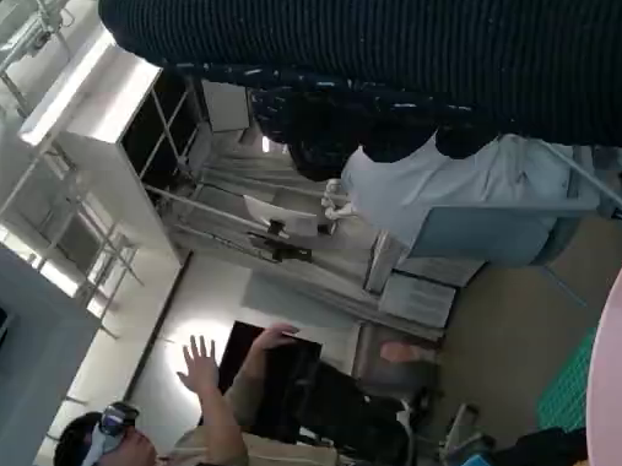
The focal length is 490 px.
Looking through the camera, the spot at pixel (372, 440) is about 253.1 centimetres away.
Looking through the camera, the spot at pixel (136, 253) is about 442.2 centimetres away.
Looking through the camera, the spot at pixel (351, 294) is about 412.7 centimetres away.
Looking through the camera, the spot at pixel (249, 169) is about 487.0 centimetres away.
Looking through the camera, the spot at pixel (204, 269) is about 446.1 centimetres away.
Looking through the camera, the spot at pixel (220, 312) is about 431.1 centimetres away.
